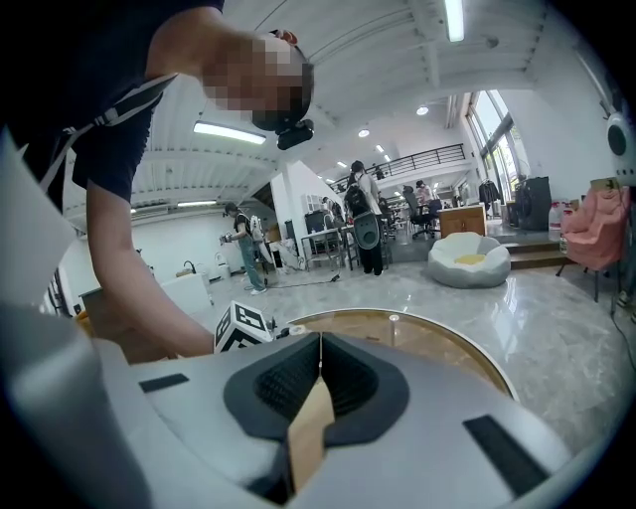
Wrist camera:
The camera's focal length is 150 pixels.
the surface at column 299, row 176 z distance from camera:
393.3 cm
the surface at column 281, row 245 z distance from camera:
356.2 cm
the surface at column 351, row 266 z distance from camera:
267.9 cm
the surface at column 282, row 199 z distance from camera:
418.0 cm
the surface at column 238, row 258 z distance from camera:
536.7 cm
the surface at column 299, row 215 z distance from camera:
364.0 cm
